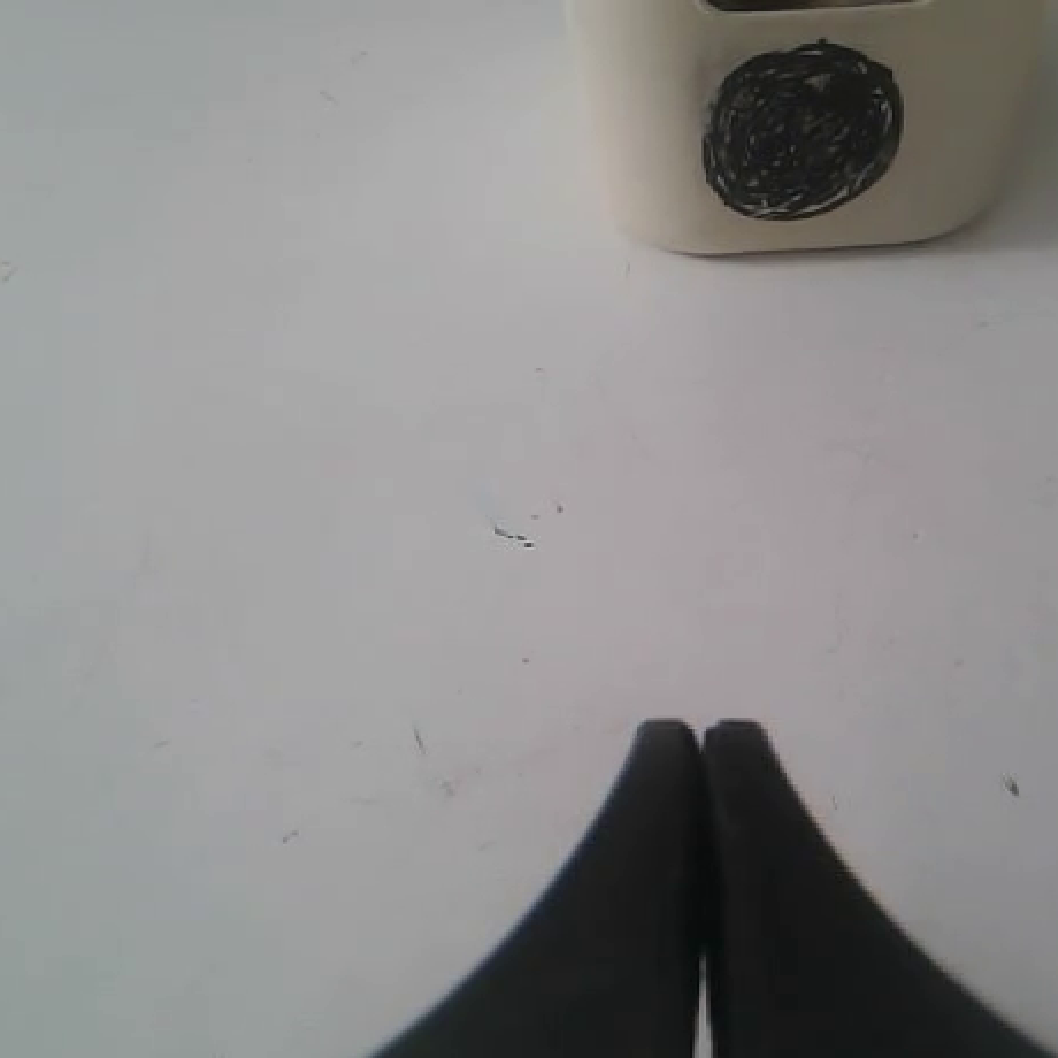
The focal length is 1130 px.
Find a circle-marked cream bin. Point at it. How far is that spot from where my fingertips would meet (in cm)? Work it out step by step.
Where the fingertips would meet: pixel (699, 802), depth ≈ 12.0 cm
Circle-marked cream bin: pixel (817, 125), depth ≈ 38.3 cm
Ahead = object depth - fingertip depth = 38.3 - 12.0 = 26.3 cm
Right of the fingertips ≈ 4.3 cm
Down from the fingertips ≈ -15.8 cm
Straight-line distance = √(ahead² + right² + down²) = √(26.3² + 4.3² + (-15.8)²) = 31.0 cm
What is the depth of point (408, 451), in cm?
35.3
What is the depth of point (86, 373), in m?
0.39
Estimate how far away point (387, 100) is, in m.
0.54
